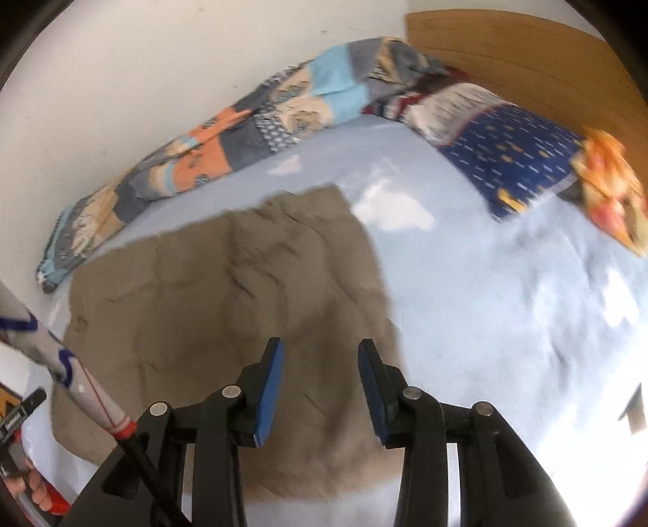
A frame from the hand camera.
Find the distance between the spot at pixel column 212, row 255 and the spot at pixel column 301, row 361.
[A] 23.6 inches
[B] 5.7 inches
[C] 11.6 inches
B
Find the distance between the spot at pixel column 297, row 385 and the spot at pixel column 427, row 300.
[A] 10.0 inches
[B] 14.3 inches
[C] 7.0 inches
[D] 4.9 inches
C
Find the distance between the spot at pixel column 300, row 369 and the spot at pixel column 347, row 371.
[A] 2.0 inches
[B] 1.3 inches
B
